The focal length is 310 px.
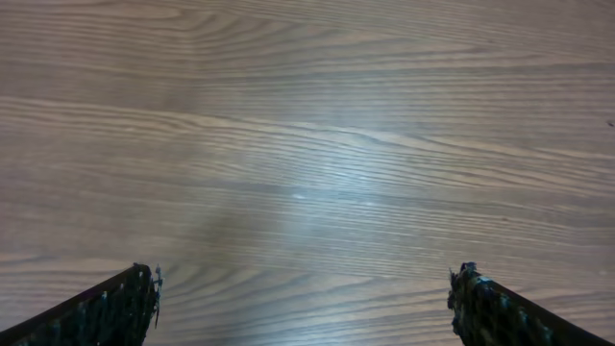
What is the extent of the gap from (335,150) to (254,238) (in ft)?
0.433

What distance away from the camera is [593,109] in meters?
0.385

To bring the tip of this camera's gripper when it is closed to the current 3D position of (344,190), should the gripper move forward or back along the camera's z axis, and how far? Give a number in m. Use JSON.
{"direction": "forward", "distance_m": 0.253}

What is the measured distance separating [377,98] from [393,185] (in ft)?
0.336

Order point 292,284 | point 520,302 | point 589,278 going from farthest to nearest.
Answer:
point 589,278
point 292,284
point 520,302

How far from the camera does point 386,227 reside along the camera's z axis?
0.347m

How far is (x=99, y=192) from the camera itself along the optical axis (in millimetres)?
327

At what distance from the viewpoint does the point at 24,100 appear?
33.2 cm

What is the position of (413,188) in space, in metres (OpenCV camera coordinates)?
(0.119, 0.017, 0.355)

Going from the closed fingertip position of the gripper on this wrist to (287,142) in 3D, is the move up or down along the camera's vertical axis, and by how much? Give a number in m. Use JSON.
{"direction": "up", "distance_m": 0.068}

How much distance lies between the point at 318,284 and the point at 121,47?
1.118 ft

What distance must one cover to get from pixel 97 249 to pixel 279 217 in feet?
0.623

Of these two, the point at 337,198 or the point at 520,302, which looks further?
the point at 337,198

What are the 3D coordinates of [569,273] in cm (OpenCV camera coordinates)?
(30.2, 11.6, 35.8)

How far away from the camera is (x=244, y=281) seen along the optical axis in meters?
0.328

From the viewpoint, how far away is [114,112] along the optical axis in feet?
1.108

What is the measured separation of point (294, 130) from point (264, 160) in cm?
4.7

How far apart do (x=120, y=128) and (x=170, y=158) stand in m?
0.063

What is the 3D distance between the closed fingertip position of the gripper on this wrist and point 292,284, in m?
0.252

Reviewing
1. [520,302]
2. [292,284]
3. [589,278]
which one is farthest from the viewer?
[589,278]

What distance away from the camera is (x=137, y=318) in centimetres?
8.8

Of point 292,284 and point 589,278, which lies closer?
point 292,284

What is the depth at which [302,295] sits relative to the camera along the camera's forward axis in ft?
1.087

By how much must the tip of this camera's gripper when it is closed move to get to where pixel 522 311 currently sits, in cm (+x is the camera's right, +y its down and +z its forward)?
(4.9, -0.3, -2.6)

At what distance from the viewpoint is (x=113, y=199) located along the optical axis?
0.327 m

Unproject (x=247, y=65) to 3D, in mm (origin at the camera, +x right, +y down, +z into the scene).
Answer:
(-70, -123, 356)
